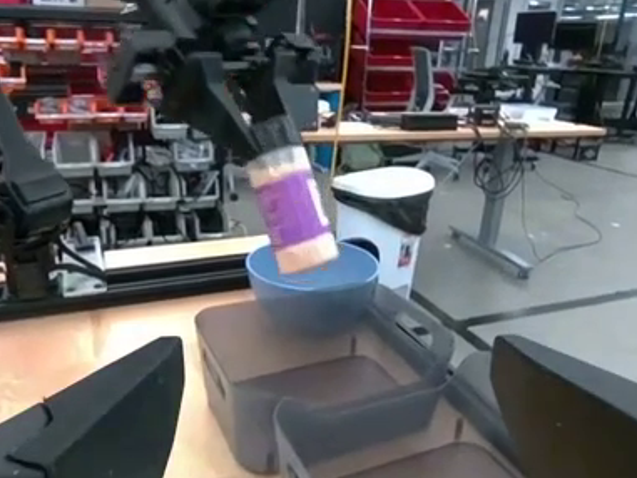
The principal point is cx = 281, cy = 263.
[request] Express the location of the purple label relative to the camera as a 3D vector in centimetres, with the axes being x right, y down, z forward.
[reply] (0.4, -4.5, 38.4)
